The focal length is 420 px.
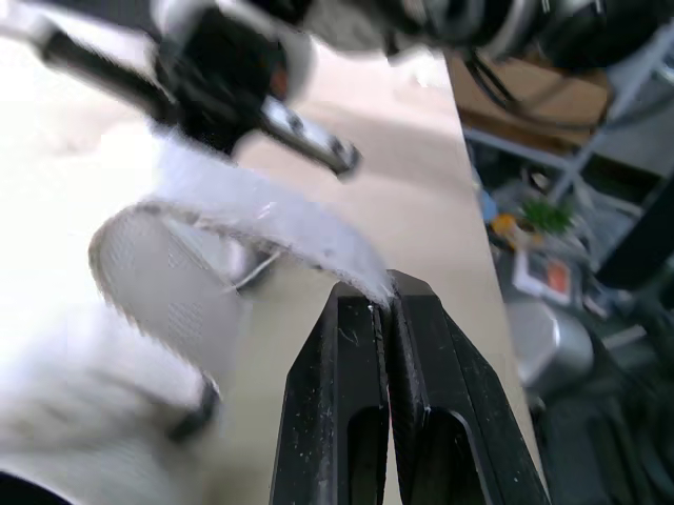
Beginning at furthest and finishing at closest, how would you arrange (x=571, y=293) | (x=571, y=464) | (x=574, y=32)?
(x=571, y=293) > (x=571, y=464) > (x=574, y=32)

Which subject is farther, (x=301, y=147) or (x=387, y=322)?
(x=301, y=147)

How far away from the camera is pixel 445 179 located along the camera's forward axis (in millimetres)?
280

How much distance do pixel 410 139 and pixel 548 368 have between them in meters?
0.217

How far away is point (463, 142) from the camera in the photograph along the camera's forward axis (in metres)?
0.322

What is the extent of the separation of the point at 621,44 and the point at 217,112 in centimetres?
21.5

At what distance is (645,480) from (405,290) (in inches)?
9.80

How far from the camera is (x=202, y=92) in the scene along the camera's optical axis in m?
0.138

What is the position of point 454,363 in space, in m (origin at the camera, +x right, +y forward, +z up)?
(0.018, 0.065, -0.017)

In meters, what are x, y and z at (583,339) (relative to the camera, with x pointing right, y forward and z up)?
(0.210, 0.348, -0.073)

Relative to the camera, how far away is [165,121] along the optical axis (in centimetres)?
15.8

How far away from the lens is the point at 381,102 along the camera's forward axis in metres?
0.333

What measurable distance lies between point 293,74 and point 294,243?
0.128m

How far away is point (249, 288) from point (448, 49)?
167 mm

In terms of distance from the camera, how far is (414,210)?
0.817ft

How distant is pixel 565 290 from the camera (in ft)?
4.063

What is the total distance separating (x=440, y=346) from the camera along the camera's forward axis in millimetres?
67

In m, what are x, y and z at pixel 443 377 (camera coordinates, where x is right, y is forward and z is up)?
(0.016, 0.063, -0.019)

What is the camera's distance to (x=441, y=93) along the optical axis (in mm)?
373

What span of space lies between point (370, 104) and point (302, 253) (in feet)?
0.933

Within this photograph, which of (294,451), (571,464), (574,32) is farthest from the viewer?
(571,464)

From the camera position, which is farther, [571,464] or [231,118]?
[571,464]

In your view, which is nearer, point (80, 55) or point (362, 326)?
point (362, 326)
